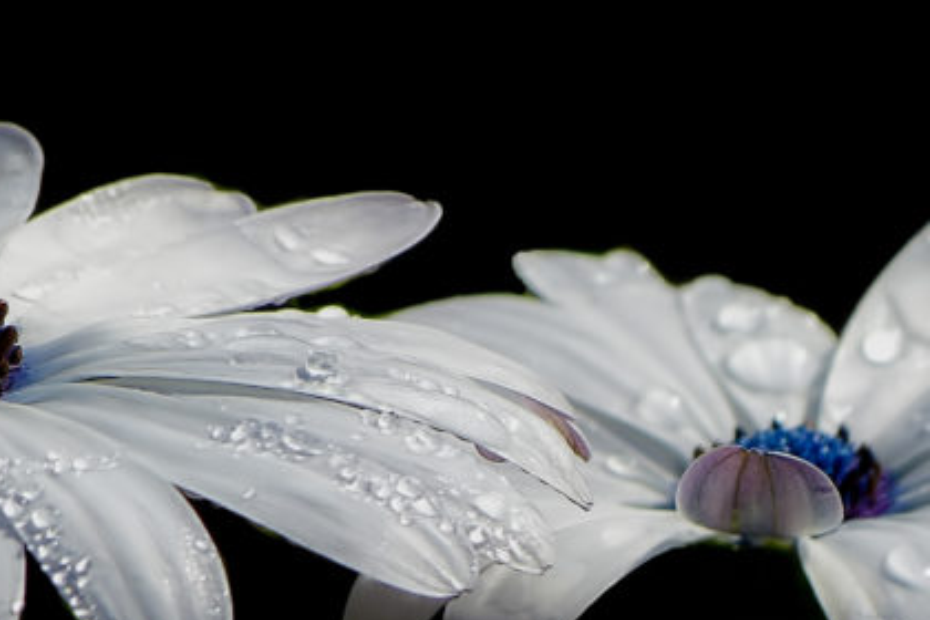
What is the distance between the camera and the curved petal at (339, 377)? 15.1 centimetres
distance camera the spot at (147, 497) 14.1 centimetres
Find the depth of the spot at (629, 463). 17.6 centimetres
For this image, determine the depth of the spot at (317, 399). 15.1 centimetres
